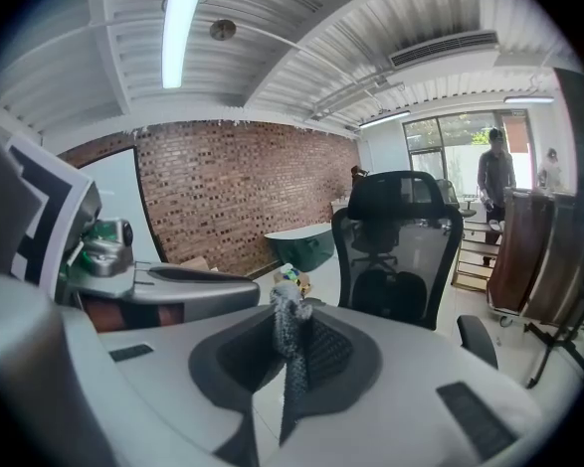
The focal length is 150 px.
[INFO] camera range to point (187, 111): 131.9 centimeters
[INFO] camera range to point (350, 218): 56.0 centimeters
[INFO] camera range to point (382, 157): 331.0 centimeters
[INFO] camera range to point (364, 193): 49.6 centimeters
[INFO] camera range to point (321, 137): 280.1 centimeters
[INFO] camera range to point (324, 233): 213.8 centimeters
